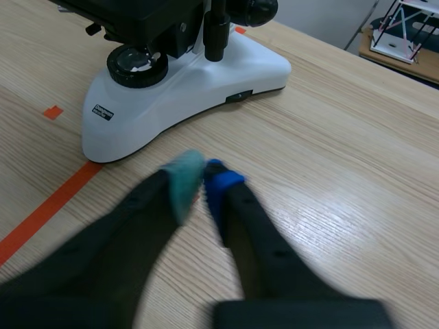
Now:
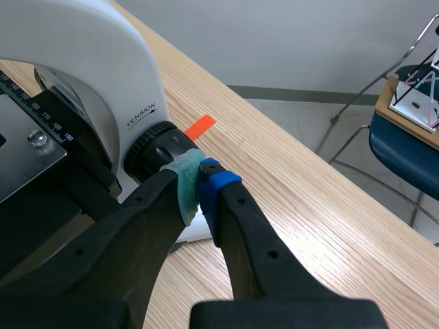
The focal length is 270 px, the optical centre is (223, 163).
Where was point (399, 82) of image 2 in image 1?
[374, 30]
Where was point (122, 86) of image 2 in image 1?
out of view
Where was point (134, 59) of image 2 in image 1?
out of view
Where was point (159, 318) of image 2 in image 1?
[248, 143]
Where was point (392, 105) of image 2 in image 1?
[373, 47]
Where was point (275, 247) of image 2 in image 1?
on the gripper
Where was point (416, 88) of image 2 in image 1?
[389, 33]
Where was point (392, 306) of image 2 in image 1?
[416, 125]
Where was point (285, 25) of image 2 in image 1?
out of view
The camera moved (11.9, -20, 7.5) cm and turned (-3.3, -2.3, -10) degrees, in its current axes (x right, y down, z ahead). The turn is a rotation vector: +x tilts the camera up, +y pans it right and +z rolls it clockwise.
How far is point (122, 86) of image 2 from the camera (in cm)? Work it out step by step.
Same point in image 1: out of view, so can't triangulate
Depth ≈ 15.6 cm
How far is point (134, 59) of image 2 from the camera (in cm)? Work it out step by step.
Same point in image 1: out of view, so can't triangulate
Depth ≈ 15.1 cm
